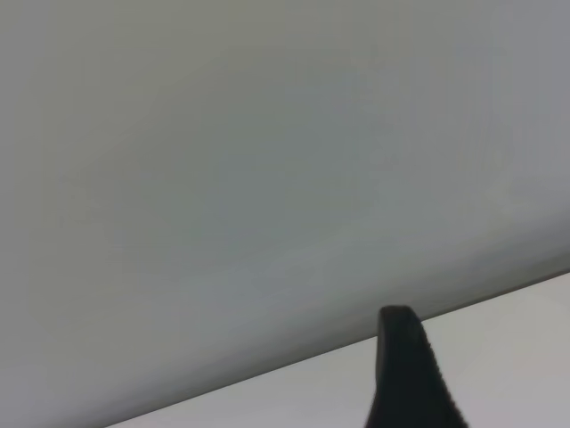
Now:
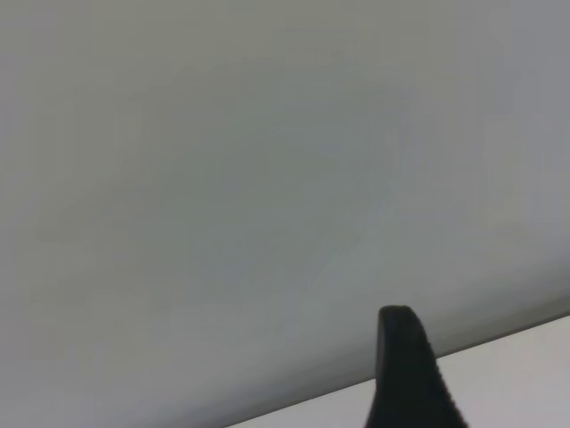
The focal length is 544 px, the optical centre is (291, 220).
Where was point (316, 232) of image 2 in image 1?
[315, 179]
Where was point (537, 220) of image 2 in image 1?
[554, 163]
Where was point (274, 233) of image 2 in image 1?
[270, 181]
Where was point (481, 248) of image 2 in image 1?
[493, 194]
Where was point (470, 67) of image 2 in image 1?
out of view
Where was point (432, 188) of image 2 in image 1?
[441, 129]
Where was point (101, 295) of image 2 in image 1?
[88, 250]
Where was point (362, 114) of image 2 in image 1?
[363, 45]
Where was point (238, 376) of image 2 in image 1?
[238, 332]
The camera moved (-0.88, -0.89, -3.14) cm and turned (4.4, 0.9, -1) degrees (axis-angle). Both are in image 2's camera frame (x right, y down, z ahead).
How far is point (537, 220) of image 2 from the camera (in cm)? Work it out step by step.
In image 1: (554, 163)
Lens distortion: small
With the camera's turn undone = (554, 163) rotated by (-4.4, -0.9, 1) degrees = (543, 210)
Shift in y = 210 − 220 = -10 px
Pixels from centre = 210 − 220 = -10 px
Depth = (focal length × move down − pixels from centre × move ahead) ÷ shift = (544 × (-0.89) − (-10) × (-3.14)) ÷ (-10) = (-484.16 − 31.4) ÷ (-10) = -515.56 ÷ (-10) = 51.6 cm
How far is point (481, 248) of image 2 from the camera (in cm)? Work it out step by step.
In image 1: (493, 194)
Lens distortion: small
With the camera's turn undone = (493, 194) rotated by (-4.4, -0.9, 1) degrees = (483, 239)
Shift in y = 239 − 248 = -9 px, too small to triangulate
Depth by eye ≈ 53.3 cm
